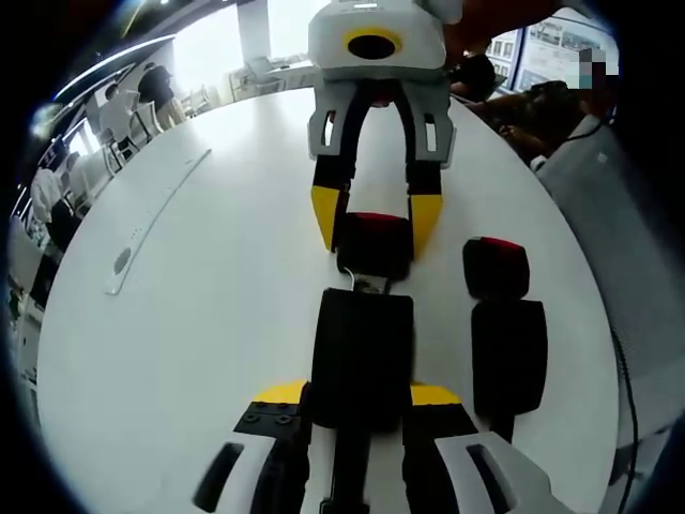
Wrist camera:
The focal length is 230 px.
the spot at pixel 280,195 camera distance = 23 centimeters.
the spot at pixel 322,124 depth value = 13 centimeters.
the spot at pixel 456,146 camera range = 30 centimeters.
the spot at pixel 376,287 observed depth = 16 centimeters.
farther object (the spot at pixel 277,258 | the spot at pixel 478,172) = The spot at pixel 478,172.
the spot at pixel 478,172 → the spot at pixel 456,146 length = 8 centimeters.
the spot at pixel 390,223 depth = 16 centimeters.
